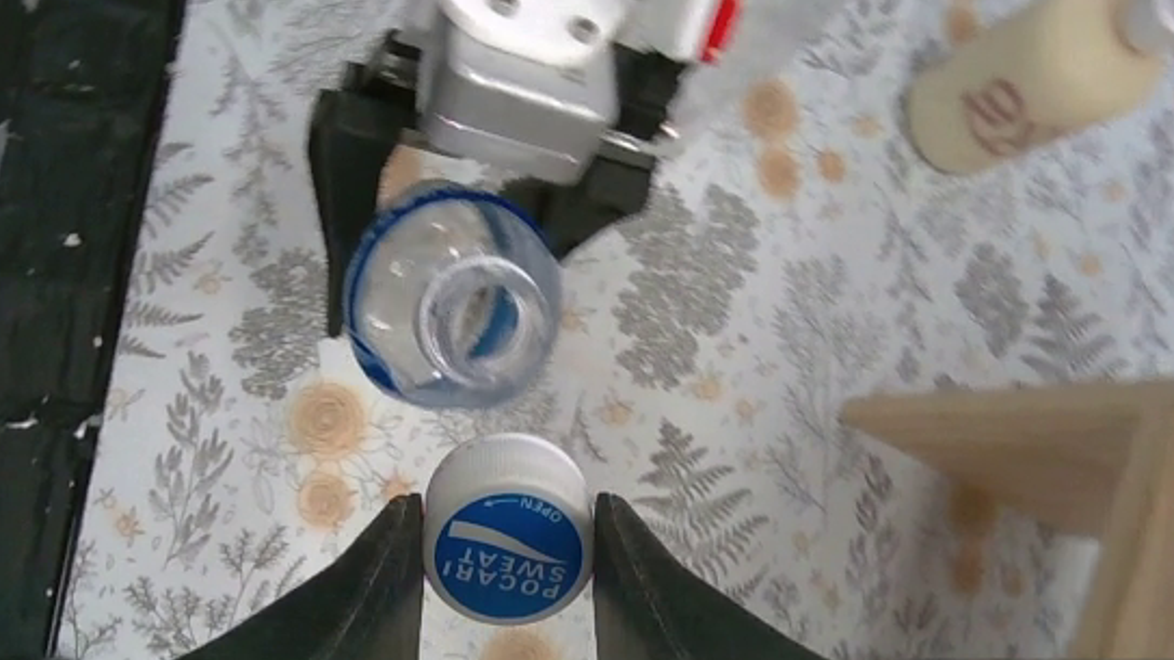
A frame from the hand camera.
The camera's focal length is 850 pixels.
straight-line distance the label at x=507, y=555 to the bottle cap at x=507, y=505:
1 centimeter.
